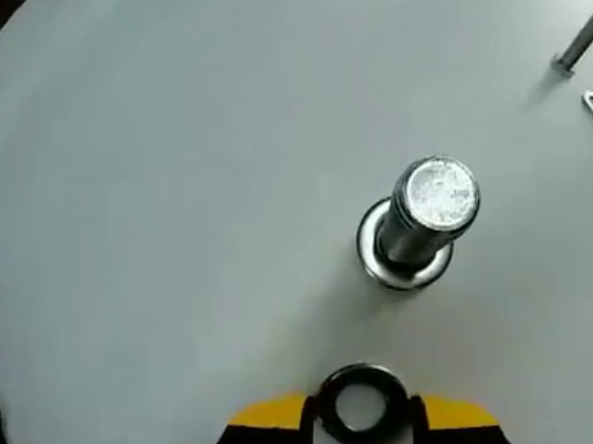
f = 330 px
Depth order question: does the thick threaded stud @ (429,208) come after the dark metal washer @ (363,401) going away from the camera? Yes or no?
no

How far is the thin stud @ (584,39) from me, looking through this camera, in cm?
approx. 10.4 cm

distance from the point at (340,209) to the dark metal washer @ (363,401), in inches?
approx. 3.2 in

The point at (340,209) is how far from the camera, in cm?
approx. 13.7 cm

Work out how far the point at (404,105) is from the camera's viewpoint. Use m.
approx. 0.144 m

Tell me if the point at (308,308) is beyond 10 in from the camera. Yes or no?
no

